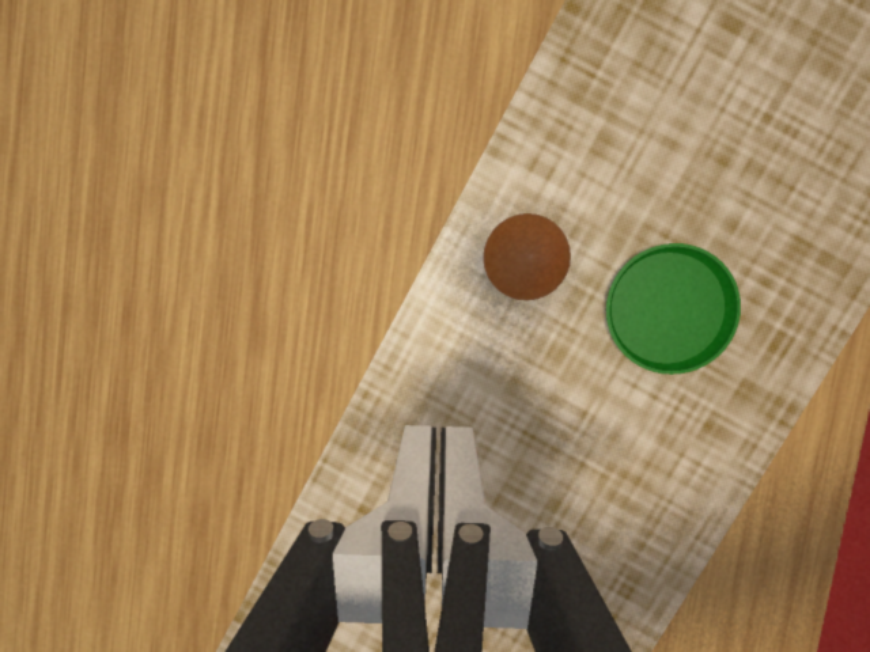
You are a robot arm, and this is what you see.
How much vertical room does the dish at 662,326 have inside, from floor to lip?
9 millimeters.
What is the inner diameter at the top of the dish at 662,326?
63 millimeters.
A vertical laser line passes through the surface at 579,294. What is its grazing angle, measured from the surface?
90 deg.
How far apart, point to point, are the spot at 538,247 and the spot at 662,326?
89 millimeters.
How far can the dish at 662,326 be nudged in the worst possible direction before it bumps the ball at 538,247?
26 millimeters.
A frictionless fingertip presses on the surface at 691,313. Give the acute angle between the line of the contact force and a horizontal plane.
90 deg.
